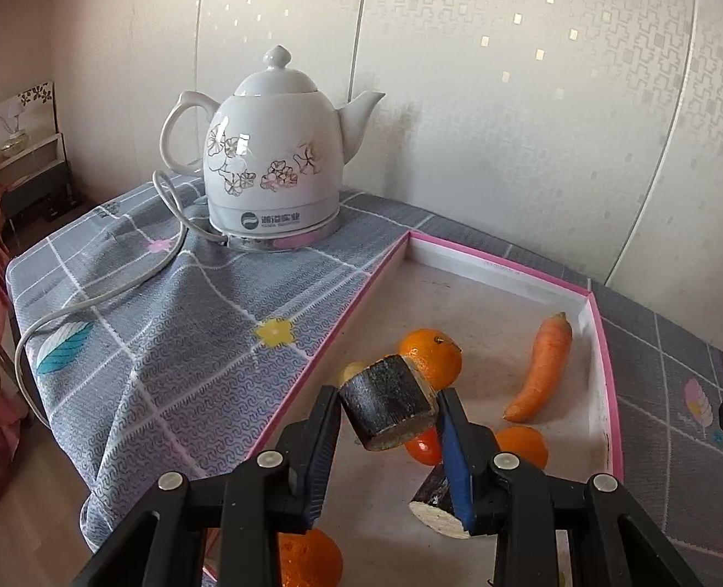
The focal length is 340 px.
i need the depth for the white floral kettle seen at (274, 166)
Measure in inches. Around 10.7 in
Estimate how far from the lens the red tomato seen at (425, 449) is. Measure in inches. Around 6.1 in
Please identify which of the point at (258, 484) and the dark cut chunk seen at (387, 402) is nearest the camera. The point at (258, 484)
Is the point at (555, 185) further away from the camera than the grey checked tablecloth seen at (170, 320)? Yes
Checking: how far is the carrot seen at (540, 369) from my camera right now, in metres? Around 0.198 m
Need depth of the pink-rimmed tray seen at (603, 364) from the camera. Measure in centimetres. Around 19.4 cm
